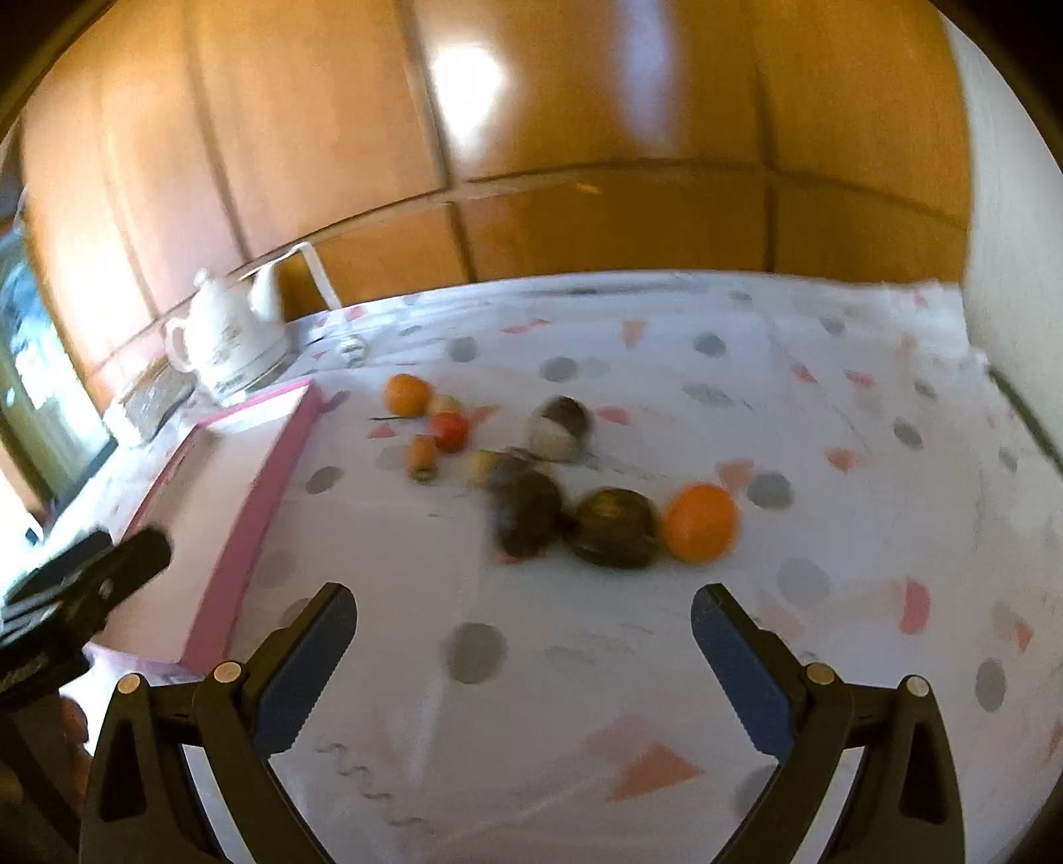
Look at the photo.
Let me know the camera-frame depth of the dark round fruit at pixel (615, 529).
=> 18.9 cm
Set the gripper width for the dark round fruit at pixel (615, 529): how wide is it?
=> 4.4 cm
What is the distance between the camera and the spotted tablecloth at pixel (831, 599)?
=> 15.1 cm
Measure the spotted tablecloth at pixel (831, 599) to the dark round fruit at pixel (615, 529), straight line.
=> 12.0 cm
